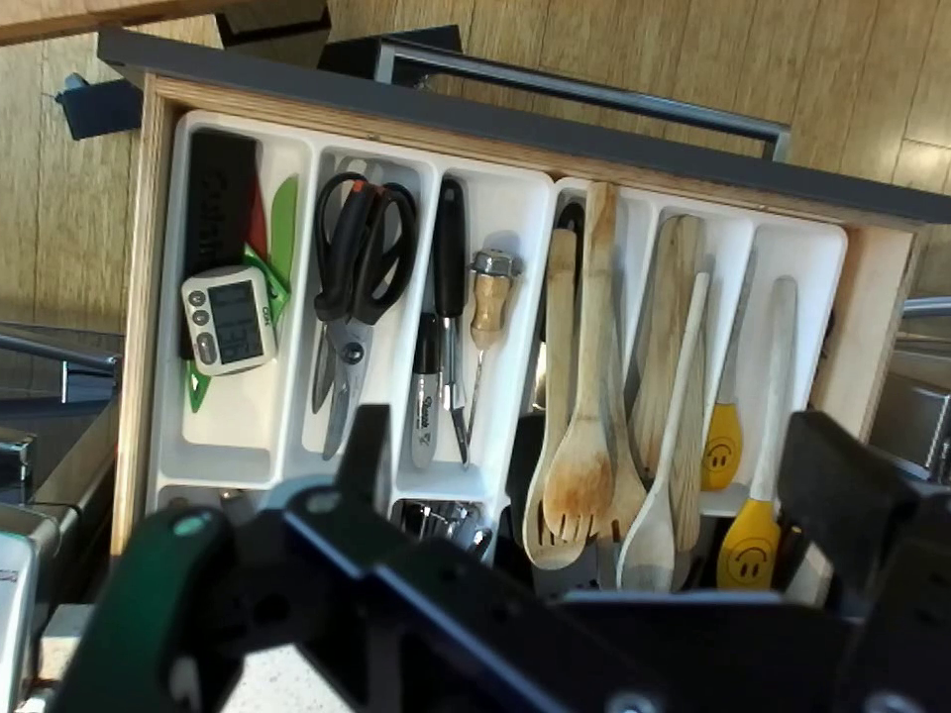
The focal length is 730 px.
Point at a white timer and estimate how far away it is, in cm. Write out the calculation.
Position in the image: (222, 293)
Opposite edges: (219, 269), (239, 371)
Size in the image = sqrt((239 - 219)^2 + (371 - 269)^2) = 104 px
Real size: about 8.3 cm
Depth = focal length * real size / size in the image = 730 * 8.3 / 104 = 58.3 cm
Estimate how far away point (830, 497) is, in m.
0.140
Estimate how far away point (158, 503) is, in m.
0.573
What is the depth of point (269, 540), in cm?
11.4
